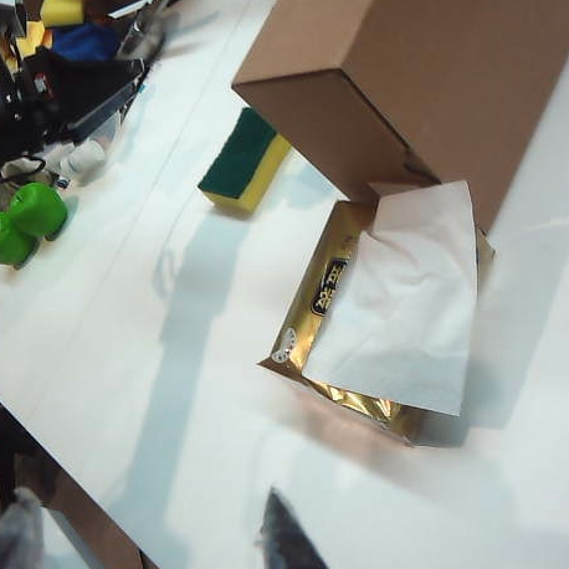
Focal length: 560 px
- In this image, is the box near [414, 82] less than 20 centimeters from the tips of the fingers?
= No
